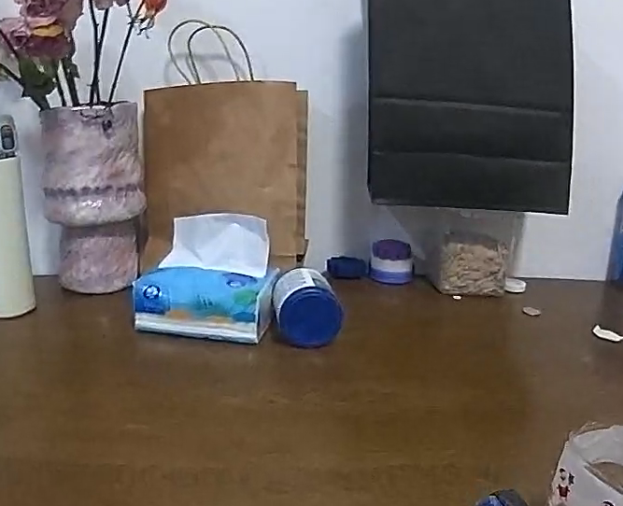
Query: Relative to the camera, is pixel (x=560, y=436) nearer than pixel (x=382, y=110)?
Result: yes
Query: If I'm looking through this camera, how far away is pixel (x=598, y=117), in centimeters? No need to be exact.
Result: 79 centimeters
Query: Tell me which of pixel (x=556, y=35) and pixel (x=316, y=38) sits nearer to the lens.
Result: pixel (x=556, y=35)
Query: Can you measure pixel (x=556, y=35) to pixel (x=598, y=117), in centimeters? No need to be exact.
Result: 23 centimeters
Query: Work out whether pixel (x=257, y=504) or pixel (x=549, y=333) is the more distant one.
Result: pixel (x=549, y=333)
Query: If I drew a straight line from pixel (x=549, y=333) to pixel (x=316, y=38), how long would it be, in centimeters? No need to be exact.
Result: 47 centimeters
Query: How far is pixel (x=382, y=110) to pixel (x=257, y=504), in centimeters? No need to be exact.
Result: 47 centimeters
